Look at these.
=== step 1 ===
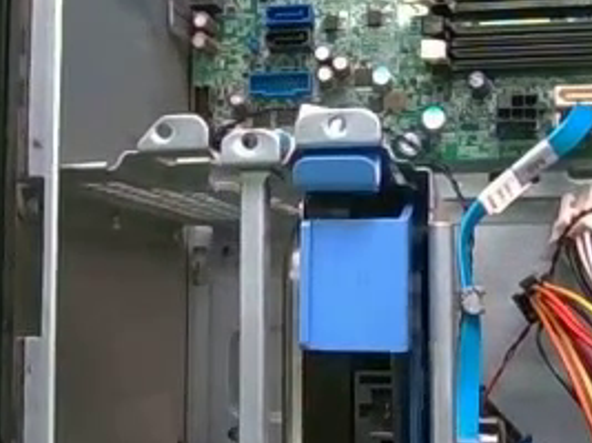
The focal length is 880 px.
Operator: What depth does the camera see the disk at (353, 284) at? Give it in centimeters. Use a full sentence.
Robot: Relative to the camera, the disk at (353, 284) sits at a depth of 17.4 centimeters.
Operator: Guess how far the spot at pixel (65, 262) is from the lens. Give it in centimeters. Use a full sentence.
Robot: From the lens, the spot at pixel (65, 262) is about 23.2 centimeters away.
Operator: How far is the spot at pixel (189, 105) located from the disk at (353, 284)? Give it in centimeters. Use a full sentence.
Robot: The disk at (353, 284) lies at a distance from the spot at pixel (189, 105) of about 17.8 centimeters.
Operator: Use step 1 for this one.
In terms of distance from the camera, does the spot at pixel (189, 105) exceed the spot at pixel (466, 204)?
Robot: yes
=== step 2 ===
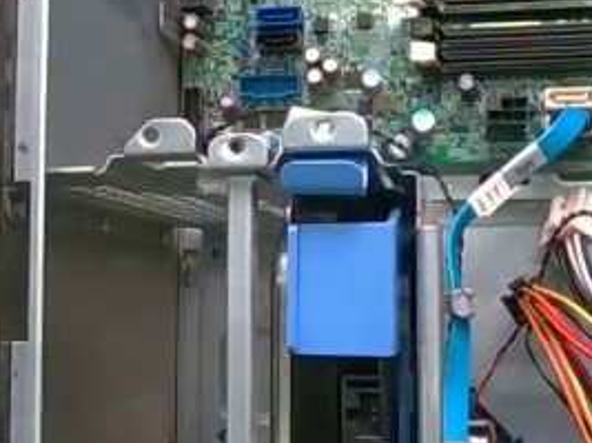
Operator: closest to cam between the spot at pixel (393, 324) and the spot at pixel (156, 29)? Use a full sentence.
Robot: The nearer to the camera, of the spot at pixel (393, 324) and the spot at pixel (156, 29), is the spot at pixel (393, 324).
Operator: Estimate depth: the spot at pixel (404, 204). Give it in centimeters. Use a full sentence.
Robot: Looking through the camera, the spot at pixel (404, 204) is about 18.3 centimeters away.
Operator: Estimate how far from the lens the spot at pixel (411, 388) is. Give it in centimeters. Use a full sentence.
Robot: The spot at pixel (411, 388) lies at roughly 18.2 centimeters from the camera.
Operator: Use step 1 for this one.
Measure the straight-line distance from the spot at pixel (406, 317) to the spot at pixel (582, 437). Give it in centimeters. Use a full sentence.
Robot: In the real scene, the spot at pixel (406, 317) and the spot at pixel (582, 437) are separated by 16.7 centimeters, point to point.
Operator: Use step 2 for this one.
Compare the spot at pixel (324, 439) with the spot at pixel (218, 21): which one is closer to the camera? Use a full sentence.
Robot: Of the two, the spot at pixel (324, 439) and the spot at pixel (218, 21), the one nearest the camera is the spot at pixel (324, 439).
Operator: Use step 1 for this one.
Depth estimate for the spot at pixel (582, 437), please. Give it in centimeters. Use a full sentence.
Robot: The distance between the lens and the spot at pixel (582, 437) is 30.7 centimeters.
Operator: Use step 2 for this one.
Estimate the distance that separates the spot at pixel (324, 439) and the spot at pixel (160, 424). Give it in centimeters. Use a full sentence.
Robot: distance from the spot at pixel (324, 439) to the spot at pixel (160, 424) is roughly 15.0 centimeters
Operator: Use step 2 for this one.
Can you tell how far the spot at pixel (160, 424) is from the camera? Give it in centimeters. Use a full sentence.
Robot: The photo places the spot at pixel (160, 424) at a depth of 31.4 centimeters.
